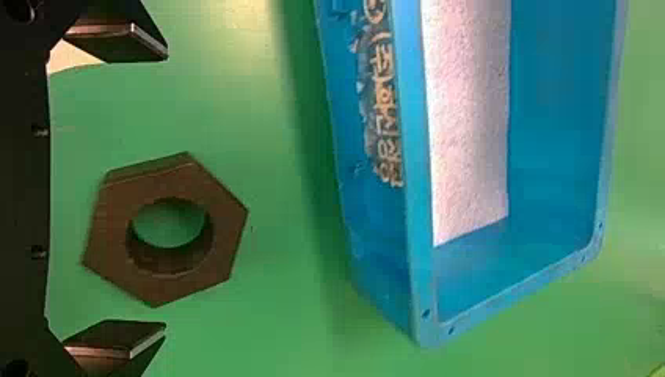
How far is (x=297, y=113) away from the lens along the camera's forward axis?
278 mm

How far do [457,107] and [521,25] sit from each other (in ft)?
0.334

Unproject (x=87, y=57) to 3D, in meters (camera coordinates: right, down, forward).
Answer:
(-0.157, -0.085, 0.212)

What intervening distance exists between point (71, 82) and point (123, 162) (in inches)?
2.24

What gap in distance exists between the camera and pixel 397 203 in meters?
0.254

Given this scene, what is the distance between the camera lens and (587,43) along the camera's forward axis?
290 mm

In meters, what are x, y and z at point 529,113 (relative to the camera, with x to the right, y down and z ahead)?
(0.203, -0.081, 0.350)

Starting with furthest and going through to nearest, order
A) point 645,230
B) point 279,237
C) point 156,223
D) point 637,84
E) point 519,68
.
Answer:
1. point 645,230
2. point 637,84
3. point 519,68
4. point 279,237
5. point 156,223

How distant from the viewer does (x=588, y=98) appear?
299 millimetres

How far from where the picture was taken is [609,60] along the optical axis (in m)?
0.280

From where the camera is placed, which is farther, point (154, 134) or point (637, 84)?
point (637, 84)

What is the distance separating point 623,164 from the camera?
516mm

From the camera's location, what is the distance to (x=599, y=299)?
0.572 meters

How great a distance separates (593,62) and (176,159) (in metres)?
0.346

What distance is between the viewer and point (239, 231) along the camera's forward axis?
226 mm

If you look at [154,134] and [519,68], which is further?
[519,68]

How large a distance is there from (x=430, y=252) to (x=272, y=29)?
20.1cm
